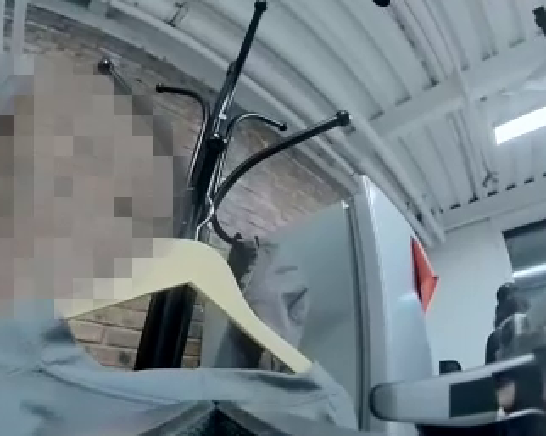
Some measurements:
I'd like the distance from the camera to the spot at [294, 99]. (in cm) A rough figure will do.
142 centimetres from the camera.
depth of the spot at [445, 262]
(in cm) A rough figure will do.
Roughly 282 centimetres from the viewpoint.
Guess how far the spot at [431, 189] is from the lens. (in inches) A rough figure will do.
Roughly 108 inches.
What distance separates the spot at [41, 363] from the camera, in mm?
Somewhere near 116 millimetres.
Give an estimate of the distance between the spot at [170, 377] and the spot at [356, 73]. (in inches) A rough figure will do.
Best guess: 78 inches.
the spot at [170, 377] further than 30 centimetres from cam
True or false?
False
